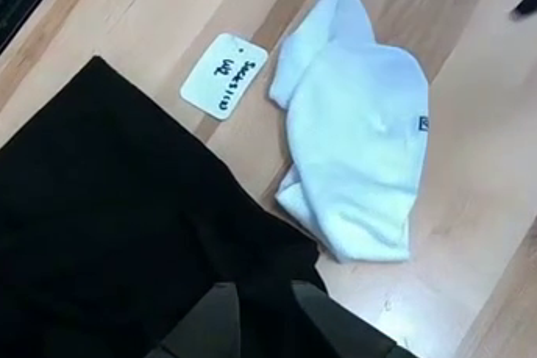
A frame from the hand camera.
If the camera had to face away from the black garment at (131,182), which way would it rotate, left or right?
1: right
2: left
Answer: 1
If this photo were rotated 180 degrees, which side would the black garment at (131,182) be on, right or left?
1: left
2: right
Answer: 2
